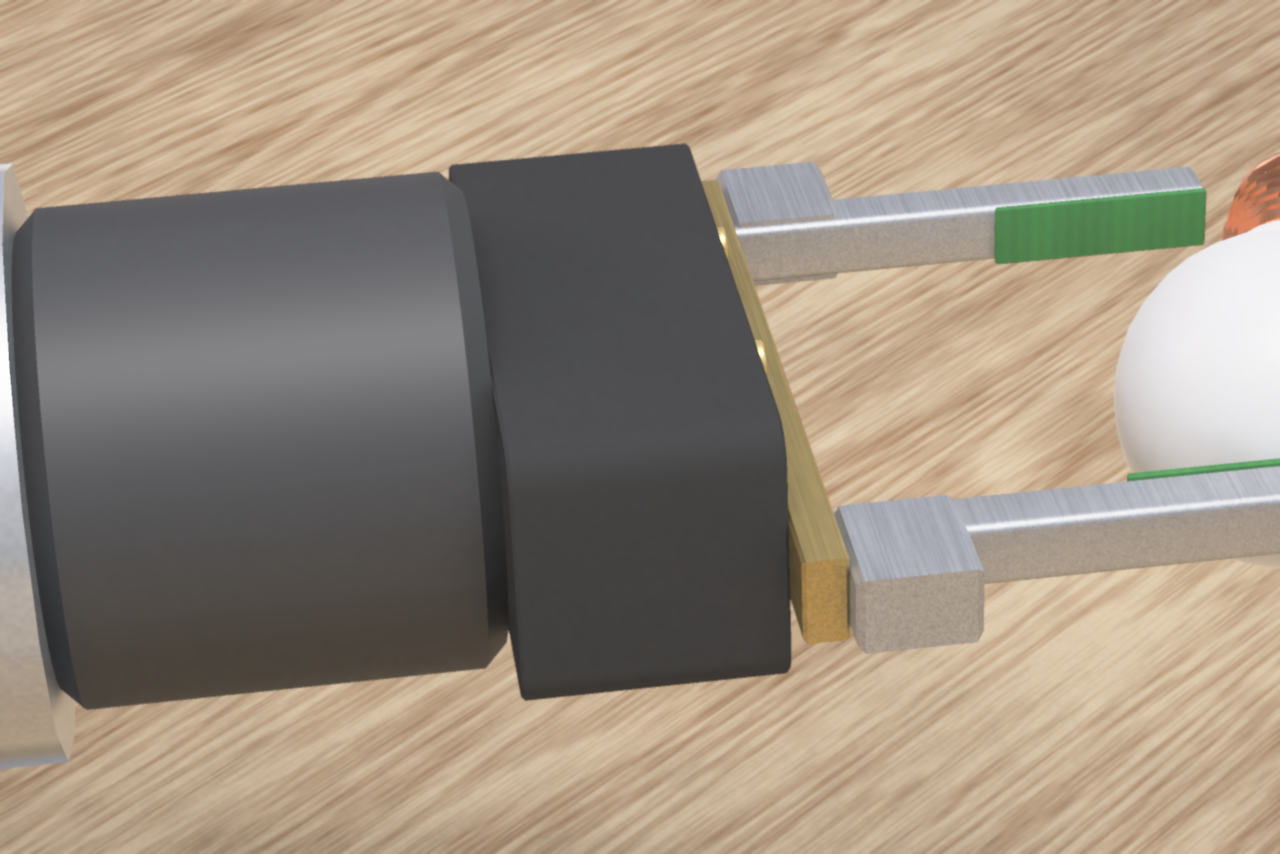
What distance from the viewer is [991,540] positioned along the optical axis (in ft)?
1.49

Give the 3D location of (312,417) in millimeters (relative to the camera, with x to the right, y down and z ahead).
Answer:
(-41, -1, 457)

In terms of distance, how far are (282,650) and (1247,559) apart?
5.06 inches

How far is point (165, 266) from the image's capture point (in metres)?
0.46

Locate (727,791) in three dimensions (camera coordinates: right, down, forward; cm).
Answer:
(1.6, 6.7, 66.8)

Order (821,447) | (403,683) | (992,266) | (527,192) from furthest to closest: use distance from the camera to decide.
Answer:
1. (992,266)
2. (821,447)
3. (403,683)
4. (527,192)

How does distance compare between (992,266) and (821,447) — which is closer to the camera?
(821,447)

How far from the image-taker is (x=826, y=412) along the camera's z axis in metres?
0.77

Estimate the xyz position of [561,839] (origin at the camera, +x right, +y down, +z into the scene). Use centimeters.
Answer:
(-1.4, 7.5, 65.6)

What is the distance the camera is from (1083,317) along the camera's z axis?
2.635 feet

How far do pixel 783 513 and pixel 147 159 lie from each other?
0.42 metres

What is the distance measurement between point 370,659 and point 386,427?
3.6 centimetres

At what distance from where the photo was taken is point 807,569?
1.461 feet

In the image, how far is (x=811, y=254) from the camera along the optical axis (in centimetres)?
53.2

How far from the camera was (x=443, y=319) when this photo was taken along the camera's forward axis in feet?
1.51

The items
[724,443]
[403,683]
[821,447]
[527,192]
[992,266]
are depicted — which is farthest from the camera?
[992,266]

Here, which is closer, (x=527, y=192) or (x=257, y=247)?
(x=257, y=247)

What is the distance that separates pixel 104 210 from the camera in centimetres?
47.6

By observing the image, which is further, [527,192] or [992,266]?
[992,266]

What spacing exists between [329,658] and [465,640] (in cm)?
1.8

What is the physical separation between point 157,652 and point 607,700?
0.23 meters

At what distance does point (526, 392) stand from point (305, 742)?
9.08 inches

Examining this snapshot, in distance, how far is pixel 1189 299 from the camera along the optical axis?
476 millimetres
